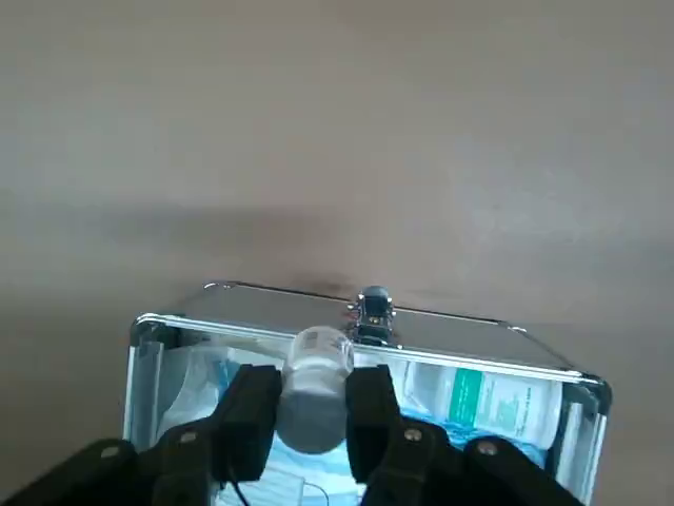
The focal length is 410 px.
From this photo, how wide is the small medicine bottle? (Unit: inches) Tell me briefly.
Somewhere near 0.8 inches.
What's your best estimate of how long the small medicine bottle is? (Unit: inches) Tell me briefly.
1.9 inches or so.
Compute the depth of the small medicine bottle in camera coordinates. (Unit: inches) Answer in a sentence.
I'd say 5.1 inches.
